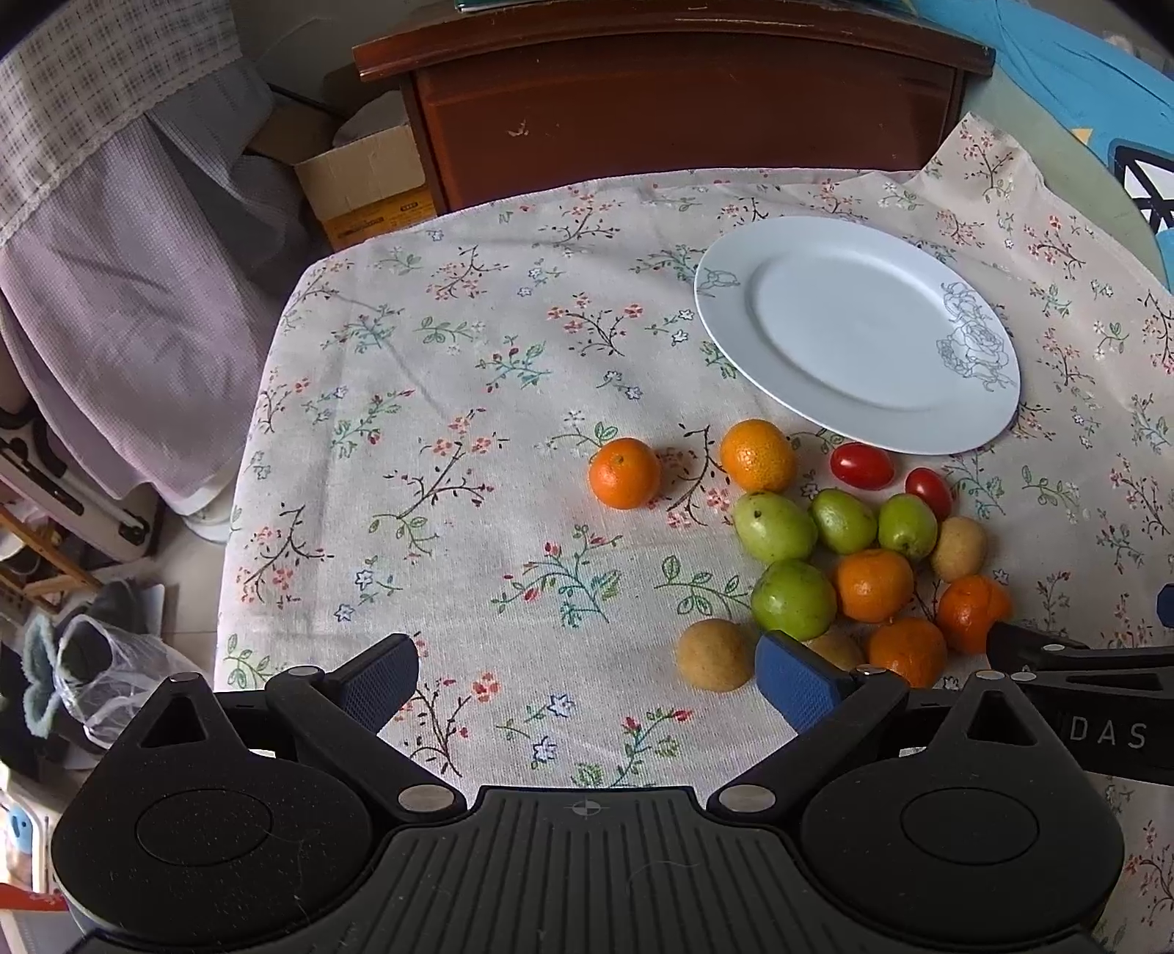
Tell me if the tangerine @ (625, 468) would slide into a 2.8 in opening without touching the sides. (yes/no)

yes

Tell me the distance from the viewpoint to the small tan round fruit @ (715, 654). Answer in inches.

7.0 in

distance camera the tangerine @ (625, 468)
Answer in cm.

22.0 cm

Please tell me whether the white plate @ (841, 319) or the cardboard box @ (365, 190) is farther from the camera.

the cardboard box

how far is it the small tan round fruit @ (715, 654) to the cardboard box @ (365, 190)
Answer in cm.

50.8 cm

